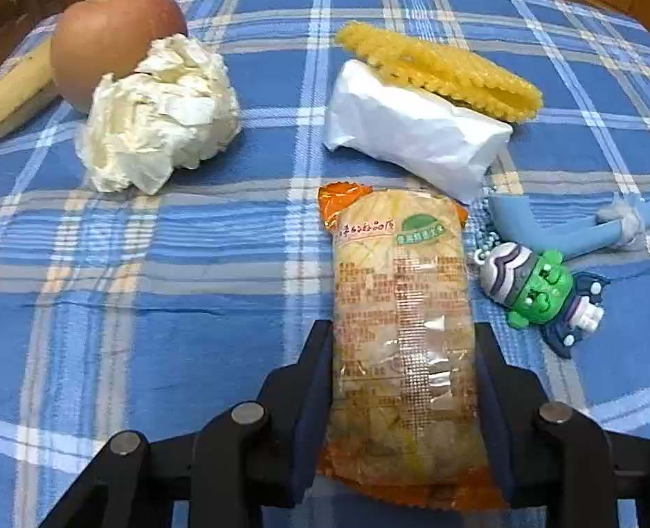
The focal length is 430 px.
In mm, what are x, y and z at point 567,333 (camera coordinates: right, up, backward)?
(79, -25, -123)

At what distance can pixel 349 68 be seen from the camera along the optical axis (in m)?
0.152

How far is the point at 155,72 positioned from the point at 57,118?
0.106 meters

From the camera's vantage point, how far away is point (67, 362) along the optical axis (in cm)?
13.2

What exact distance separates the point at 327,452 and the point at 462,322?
52 mm

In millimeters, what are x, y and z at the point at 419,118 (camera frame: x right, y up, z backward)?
(34, 53, -147)

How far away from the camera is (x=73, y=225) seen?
0.528ft

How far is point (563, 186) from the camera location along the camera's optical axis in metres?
0.163

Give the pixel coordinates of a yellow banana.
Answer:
(5, 95)

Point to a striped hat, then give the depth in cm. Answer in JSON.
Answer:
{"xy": [506, 271], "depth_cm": 12.7}

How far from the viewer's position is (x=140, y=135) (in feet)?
0.474

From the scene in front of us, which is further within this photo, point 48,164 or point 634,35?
point 634,35

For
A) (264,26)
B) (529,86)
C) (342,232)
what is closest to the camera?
(342,232)

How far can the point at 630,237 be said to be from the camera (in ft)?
0.433

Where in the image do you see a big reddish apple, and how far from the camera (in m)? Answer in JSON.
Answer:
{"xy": [112, 33], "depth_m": 0.152}

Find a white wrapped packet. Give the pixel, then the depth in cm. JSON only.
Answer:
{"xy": [413, 130], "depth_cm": 15.0}

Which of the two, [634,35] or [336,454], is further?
[634,35]

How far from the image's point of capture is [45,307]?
0.142 metres

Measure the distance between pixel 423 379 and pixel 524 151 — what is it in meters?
0.127

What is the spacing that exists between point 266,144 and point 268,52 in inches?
3.05

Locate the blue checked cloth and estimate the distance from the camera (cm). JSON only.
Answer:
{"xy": [136, 320], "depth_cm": 13.9}

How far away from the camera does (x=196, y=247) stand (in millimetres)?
154

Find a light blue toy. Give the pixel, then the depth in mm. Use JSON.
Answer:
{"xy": [565, 227], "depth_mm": 142}
